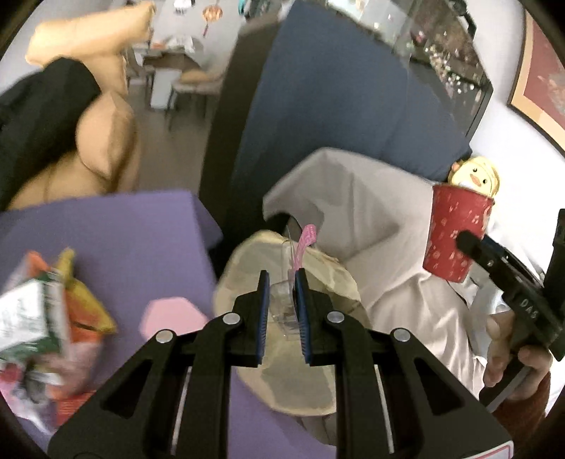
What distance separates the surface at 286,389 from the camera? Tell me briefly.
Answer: The surface at 286,389 sits 18.0 centimeters from the camera.
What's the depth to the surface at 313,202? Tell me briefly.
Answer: The surface at 313,202 is at a depth of 44.7 centimeters.
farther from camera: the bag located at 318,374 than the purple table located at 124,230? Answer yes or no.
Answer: no
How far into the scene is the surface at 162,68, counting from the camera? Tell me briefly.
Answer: Looking through the camera, the surface at 162,68 is about 174.7 centimeters away.
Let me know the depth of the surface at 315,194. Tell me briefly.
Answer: The range from the camera to the surface at 315,194 is 44.9 centimeters.
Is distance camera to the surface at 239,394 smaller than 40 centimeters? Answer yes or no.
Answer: yes
